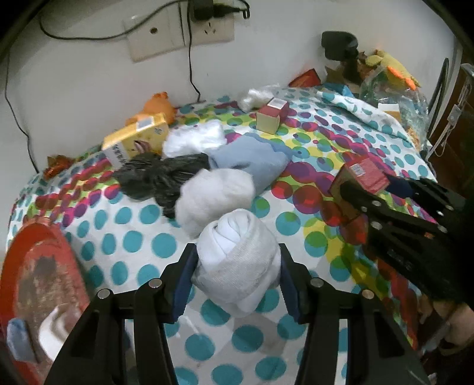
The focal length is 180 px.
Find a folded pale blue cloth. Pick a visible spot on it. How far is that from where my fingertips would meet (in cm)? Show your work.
Where the fingertips would meet: at (235, 248), depth ≈ 13.1 cm
Folded pale blue cloth: at (252, 160), depth ≈ 16.0 cm
Forward = object depth - fingertip depth = 16.0 - 13.1 = 2.9 cm
Right of the fingertips ≈ 1.5 cm
Down from the fingertips ≈ -7.1 cm
Total distance = √(forward² + right² + down²) = √(2.9² + 1.5² + (-7.1)²) = 7.8 cm
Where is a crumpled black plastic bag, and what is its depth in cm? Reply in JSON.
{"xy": [160, 181], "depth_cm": 15.6}
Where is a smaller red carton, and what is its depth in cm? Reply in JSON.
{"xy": [271, 114], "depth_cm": 22.1}
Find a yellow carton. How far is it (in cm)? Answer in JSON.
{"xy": [136, 139], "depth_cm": 18.3}
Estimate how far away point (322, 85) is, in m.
0.352
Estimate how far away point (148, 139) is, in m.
0.190
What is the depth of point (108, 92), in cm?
20.7
